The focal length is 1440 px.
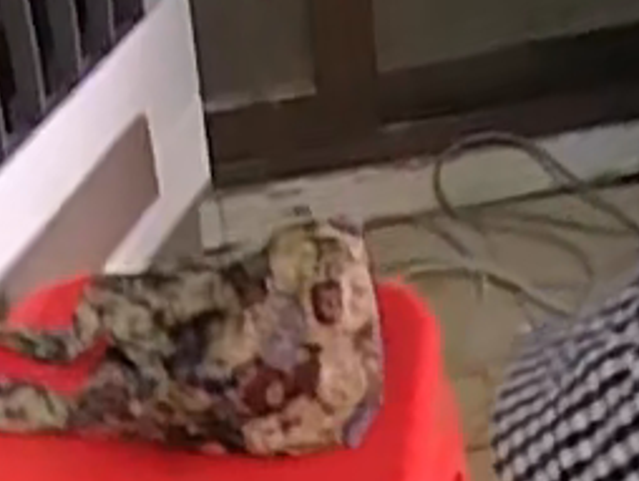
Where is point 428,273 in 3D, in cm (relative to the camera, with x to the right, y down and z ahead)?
(11.0, 3.3, 148.0)

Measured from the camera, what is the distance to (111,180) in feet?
3.410

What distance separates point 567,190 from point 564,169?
0.022 meters

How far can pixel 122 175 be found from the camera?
105.3 centimetres

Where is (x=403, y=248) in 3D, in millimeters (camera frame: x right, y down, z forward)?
(84, 8, 1474)

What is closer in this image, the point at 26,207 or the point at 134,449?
the point at 134,449

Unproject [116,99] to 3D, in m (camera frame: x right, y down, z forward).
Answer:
(-0.141, -0.098, 1.003)

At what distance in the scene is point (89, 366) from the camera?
2.732ft

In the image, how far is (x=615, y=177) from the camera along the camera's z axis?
1.607 metres

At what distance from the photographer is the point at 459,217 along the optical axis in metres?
1.542

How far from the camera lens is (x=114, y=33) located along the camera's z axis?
1025mm

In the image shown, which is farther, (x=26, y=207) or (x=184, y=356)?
(x=26, y=207)

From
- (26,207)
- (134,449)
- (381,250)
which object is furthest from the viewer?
(381,250)

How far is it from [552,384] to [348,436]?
45.1cm

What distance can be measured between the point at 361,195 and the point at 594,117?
10.40 inches

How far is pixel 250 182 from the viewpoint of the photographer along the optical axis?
4.694 feet

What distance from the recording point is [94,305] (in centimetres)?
81.6

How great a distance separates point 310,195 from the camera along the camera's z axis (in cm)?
149.1

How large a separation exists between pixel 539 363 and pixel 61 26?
2.085ft

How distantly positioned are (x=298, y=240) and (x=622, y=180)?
0.892 meters

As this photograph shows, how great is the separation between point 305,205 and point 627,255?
14.40 inches

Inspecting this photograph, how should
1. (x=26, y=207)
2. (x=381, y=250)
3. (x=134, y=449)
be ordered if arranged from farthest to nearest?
(x=381, y=250), (x=26, y=207), (x=134, y=449)
